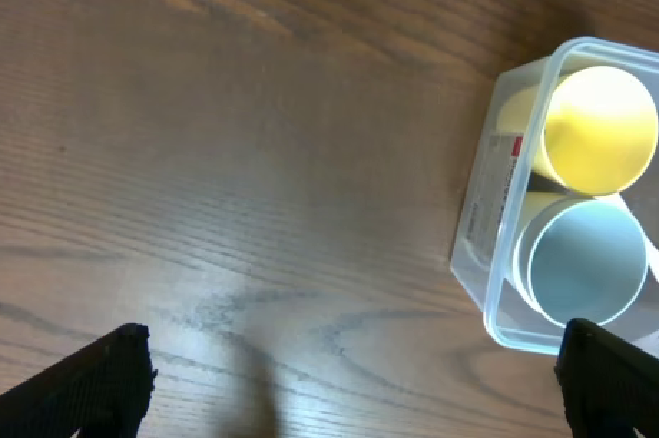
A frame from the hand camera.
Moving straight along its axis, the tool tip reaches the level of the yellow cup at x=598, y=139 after 22.1 cm.
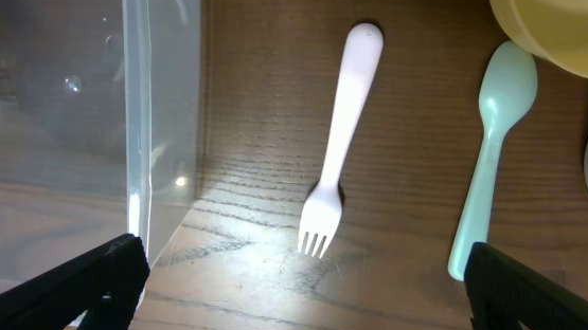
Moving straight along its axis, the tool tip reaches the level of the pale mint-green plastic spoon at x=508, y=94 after 12.5 cm.
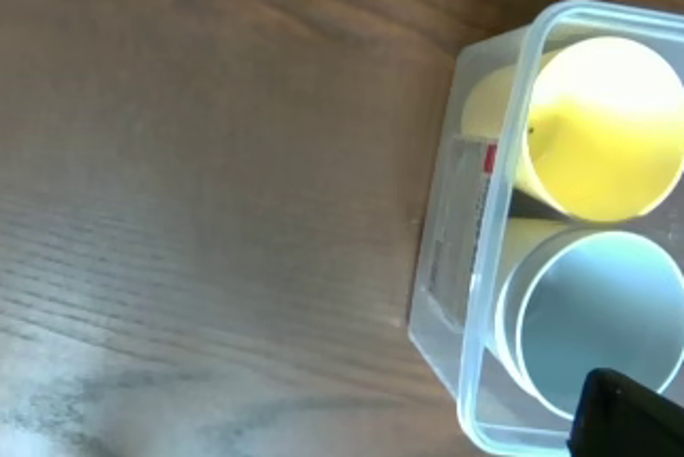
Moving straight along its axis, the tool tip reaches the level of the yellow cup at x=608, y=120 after 22.6 cm.
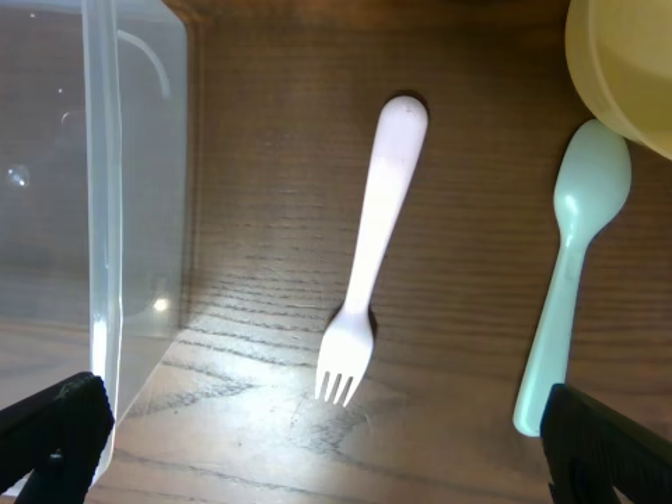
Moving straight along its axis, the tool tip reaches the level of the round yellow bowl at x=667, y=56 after 14.3 cm.
